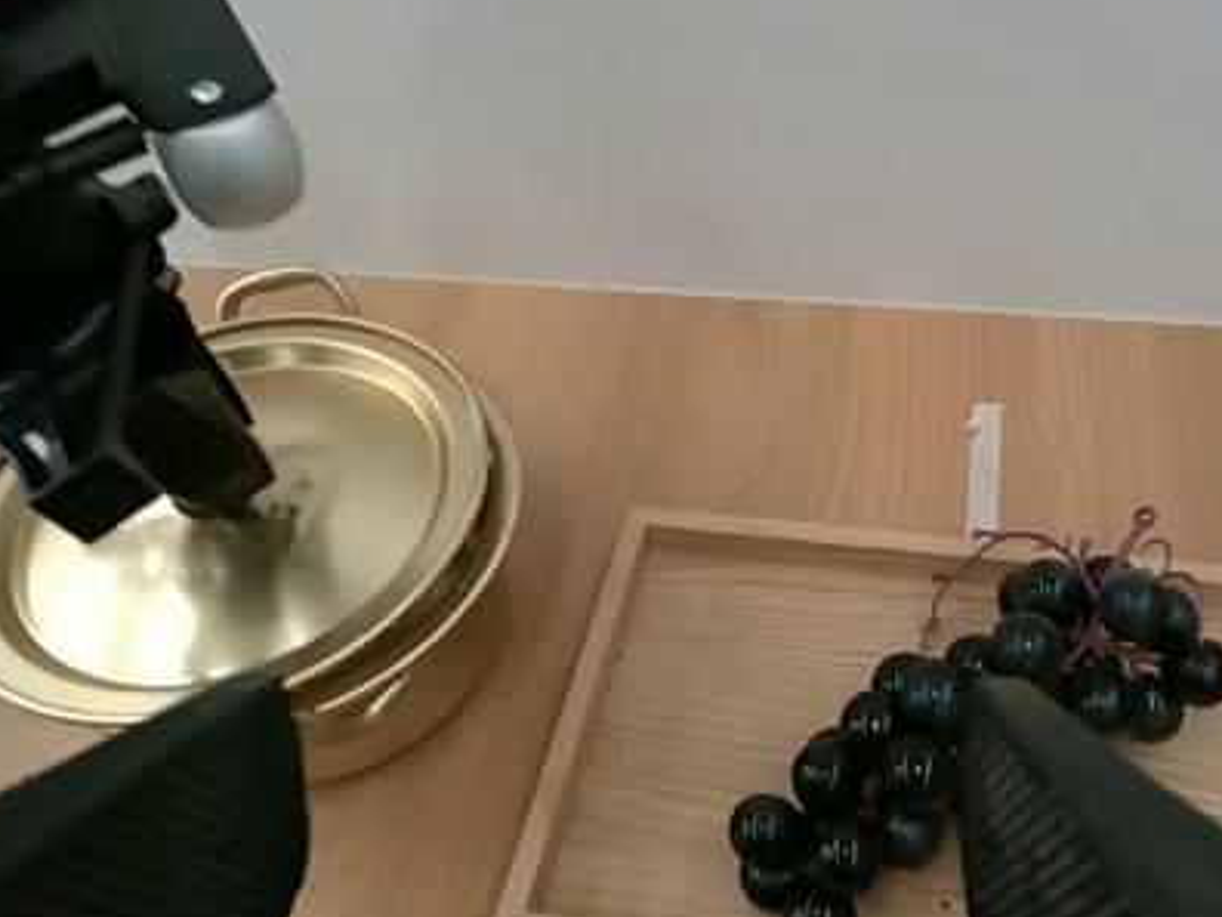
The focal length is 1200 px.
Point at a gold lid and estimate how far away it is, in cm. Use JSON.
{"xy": [97, 634], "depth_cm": 36.4}
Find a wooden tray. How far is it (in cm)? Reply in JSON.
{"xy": [735, 634], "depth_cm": 42.2}
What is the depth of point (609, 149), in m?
0.514
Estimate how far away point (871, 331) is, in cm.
54.2
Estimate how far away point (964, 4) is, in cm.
43.8
